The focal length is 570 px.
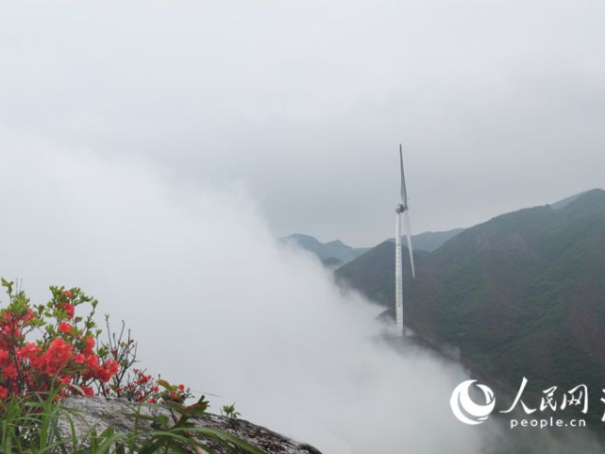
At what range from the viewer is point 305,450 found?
15.5 feet

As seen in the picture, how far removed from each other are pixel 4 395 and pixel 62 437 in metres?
2.86

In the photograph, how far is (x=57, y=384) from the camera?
6.64 meters

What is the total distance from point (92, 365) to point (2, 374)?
1.04 meters

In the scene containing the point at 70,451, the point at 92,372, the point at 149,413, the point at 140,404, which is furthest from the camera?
the point at 92,372

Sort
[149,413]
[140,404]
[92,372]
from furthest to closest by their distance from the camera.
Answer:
[92,372]
[149,413]
[140,404]

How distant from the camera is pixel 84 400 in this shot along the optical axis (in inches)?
180

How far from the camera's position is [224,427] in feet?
15.5

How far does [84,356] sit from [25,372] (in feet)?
2.17

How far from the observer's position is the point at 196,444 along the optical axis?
280 cm

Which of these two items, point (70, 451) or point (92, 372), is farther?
point (92, 372)

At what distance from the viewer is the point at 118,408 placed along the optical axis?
181 inches

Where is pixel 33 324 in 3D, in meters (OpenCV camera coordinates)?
(-3.35, 1.21, 7.29)

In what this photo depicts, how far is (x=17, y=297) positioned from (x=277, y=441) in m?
4.46

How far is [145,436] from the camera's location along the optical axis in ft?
12.6

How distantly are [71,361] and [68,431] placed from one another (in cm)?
282

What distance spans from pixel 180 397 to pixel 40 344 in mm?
4373

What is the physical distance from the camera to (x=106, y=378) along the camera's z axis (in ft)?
24.4

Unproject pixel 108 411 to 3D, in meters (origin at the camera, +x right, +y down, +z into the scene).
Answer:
(-1.51, 1.43, 4.50)

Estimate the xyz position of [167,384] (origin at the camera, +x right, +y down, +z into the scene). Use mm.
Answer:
(-736, 857, 3155)

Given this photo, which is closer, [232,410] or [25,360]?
[25,360]

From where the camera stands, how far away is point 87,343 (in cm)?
716

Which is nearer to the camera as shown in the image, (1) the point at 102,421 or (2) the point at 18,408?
(2) the point at 18,408
